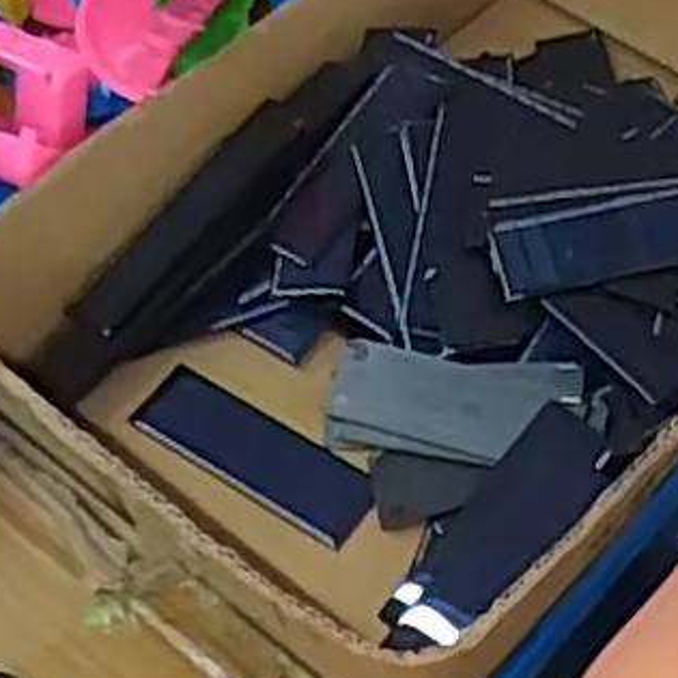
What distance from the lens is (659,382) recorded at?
1.506ft

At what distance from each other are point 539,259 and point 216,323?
12.3 centimetres

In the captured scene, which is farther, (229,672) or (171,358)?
(171,358)

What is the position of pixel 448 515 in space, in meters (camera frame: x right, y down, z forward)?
(0.037, 0.060, 0.455)

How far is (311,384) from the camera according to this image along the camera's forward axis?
496 millimetres

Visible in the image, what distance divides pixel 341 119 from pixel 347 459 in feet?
0.455

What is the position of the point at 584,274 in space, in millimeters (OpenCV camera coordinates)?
(86, -23, 470)

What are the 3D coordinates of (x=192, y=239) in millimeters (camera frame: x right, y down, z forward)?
(-54, -37, 515)

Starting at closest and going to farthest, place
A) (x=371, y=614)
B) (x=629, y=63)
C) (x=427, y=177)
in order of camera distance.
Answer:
(x=371, y=614), (x=427, y=177), (x=629, y=63)

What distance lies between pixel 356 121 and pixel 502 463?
0.155 meters

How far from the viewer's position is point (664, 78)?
0.591 meters

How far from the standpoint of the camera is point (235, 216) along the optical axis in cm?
51.7

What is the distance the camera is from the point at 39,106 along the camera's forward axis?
0.495 meters

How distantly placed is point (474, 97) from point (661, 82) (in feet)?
0.369

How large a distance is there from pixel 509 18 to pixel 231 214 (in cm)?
18.3

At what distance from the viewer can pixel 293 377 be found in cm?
49.9

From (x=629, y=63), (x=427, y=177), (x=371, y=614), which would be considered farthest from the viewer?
(x=629, y=63)

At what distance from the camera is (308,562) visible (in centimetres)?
45.9

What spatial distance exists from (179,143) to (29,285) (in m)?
0.078

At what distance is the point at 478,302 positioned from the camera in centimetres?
48.1

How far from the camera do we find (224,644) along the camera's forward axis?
45.3 cm

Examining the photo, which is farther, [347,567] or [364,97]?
[364,97]
